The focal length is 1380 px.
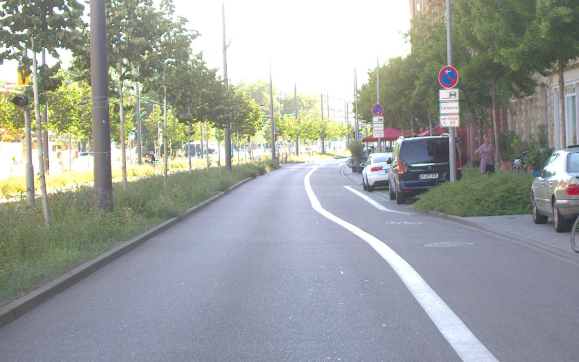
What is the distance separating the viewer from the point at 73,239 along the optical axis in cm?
1947

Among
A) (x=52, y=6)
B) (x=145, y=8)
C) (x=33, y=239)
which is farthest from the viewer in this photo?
(x=145, y=8)

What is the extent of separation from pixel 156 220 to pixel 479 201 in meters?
8.26

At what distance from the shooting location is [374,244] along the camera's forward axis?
23120 millimetres

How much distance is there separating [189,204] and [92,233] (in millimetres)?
15367

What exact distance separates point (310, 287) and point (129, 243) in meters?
7.23

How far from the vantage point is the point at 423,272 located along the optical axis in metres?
17.5

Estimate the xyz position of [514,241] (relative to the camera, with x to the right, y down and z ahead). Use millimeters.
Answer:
(3840, 1029, 23576)

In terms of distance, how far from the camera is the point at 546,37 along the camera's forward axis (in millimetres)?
31185

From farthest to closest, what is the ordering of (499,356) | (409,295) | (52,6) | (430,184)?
(430,184)
(52,6)
(409,295)
(499,356)

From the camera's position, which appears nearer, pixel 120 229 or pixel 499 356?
pixel 499 356

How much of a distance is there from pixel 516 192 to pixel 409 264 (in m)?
12.5

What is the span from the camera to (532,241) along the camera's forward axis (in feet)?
75.1

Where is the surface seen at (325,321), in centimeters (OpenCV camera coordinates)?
(33, 128, 1266)

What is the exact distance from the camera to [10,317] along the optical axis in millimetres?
12231

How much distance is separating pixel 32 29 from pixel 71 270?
645 centimetres

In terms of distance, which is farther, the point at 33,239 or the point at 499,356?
the point at 33,239

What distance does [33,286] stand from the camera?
14.4m

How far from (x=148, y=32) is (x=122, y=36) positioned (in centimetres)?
60

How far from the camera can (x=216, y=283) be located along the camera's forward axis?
16222 millimetres

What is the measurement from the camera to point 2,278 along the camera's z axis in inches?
578

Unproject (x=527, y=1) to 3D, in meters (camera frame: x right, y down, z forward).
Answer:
(5.29, -3.96, 30.64)

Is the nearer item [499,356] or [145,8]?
[499,356]
